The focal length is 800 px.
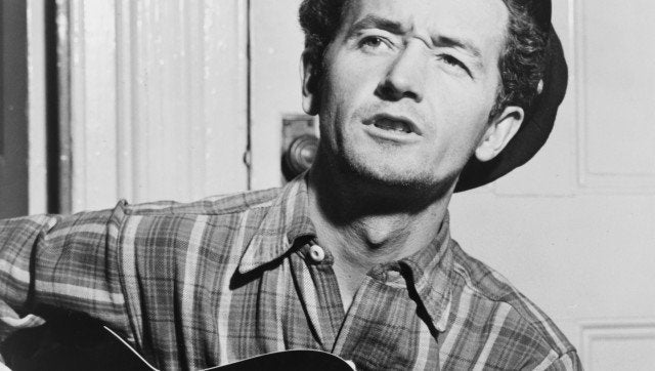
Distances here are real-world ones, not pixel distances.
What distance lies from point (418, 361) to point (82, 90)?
1.84ft

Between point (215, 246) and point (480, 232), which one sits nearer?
point (215, 246)

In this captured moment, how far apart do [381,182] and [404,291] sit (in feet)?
0.48

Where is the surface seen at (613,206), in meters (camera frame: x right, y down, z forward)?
(0.43, 0.03, 1.21)

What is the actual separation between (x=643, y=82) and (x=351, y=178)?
57 cm

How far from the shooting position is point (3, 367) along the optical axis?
86 cm

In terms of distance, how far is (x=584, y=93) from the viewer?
3.94ft

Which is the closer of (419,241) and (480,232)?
(419,241)

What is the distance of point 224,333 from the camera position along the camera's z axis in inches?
36.2

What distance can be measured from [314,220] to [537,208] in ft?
1.29

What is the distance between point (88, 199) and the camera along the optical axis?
42.6 inches

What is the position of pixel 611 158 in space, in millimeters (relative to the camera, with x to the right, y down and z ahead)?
(427, -41, 1208)

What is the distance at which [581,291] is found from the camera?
3.95 ft

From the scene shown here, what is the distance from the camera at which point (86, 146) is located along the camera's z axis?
1076 mm

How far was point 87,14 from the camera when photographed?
1.07 meters

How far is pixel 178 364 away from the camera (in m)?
0.93

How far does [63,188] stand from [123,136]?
0.36 feet

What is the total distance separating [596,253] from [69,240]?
2.47 feet

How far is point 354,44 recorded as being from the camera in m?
0.94

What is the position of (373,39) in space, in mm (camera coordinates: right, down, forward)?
(52, -167, 918)

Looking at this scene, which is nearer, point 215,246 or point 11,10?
point 215,246
